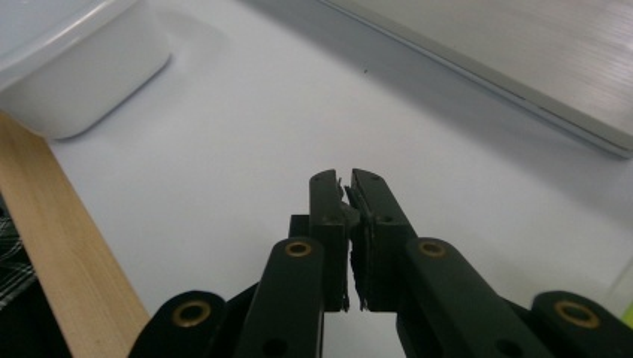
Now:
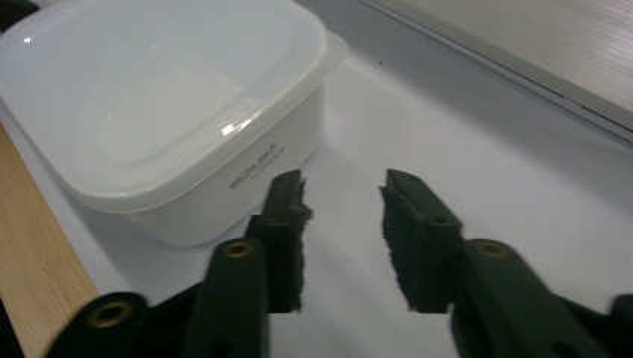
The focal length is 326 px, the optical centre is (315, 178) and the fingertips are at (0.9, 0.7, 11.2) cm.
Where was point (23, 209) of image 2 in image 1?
[54, 200]
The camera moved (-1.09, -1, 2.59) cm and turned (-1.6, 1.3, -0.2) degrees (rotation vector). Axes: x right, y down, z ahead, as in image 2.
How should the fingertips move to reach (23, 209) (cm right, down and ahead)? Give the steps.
Same point in image 1: (54, 200)
Lens distortion: small
Corrected for the turn = (54, 200) rotated by (1.6, -1.3, 0.2) degrees = (42, 190)
Shift in x = 42 − 23 = 19 px
Pixels from centre = 42 − 315 = -273 px
Depth = (focal length × move right − pixels from centre × move ahead) ÷ shift = (326 × (-1.09) − (-273) × 2.59) ÷ 19 = (-355.34 − (-707.07)) ÷ 19 = 351.73 ÷ 19 = 18.5 cm
Right of the camera ≈ -16.8 cm
Down from the camera ≈ 1.8 cm
Offset = (right, down, depth) − fingertips = (-16.8, 1.8, 18.5) − (0.9, 0.7, 11.2) = (-17.7, 1.1, 7.3) cm
Would the fingertips close on that exact spot? no
